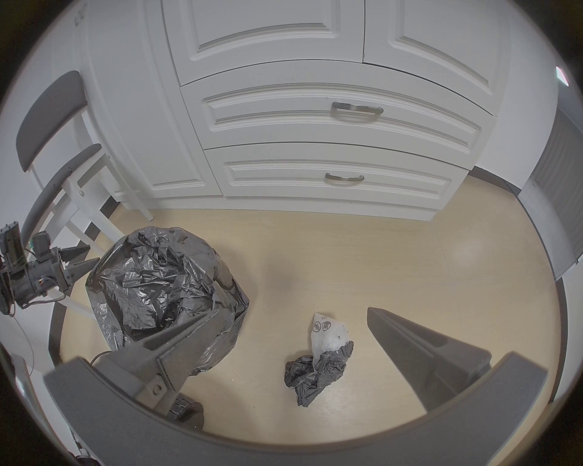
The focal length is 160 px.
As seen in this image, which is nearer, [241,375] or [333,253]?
[241,375]

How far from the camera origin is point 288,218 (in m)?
0.557

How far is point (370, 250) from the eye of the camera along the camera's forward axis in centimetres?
46.3

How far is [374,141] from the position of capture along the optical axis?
1.035 ft

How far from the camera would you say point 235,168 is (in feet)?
1.419

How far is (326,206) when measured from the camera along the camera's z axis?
1.735 ft

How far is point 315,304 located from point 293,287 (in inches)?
2.93

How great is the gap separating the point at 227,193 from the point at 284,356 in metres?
0.515

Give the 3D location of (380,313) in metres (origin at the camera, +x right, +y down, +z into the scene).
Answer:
(0.052, 0.047, 0.078)

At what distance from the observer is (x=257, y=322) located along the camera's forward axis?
36.4 cm

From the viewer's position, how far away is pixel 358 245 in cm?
47.7

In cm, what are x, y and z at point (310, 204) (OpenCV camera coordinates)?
(6.4, -9.9, 53.3)

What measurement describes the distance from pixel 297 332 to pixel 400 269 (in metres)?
0.352

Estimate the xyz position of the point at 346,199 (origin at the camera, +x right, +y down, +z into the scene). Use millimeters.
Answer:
(172, -108, 478)

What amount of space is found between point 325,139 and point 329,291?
1.258 ft

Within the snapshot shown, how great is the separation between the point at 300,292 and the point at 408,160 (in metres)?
0.454

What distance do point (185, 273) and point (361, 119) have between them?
1.416ft

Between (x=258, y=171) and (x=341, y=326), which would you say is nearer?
(x=341, y=326)

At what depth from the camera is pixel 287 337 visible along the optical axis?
34.0 centimetres

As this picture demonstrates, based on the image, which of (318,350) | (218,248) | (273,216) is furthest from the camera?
(273,216)

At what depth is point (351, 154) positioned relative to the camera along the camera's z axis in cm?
35.6

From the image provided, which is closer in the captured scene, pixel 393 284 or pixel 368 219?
pixel 393 284

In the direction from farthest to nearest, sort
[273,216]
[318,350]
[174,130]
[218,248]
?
[273,216] > [218,248] > [174,130] > [318,350]
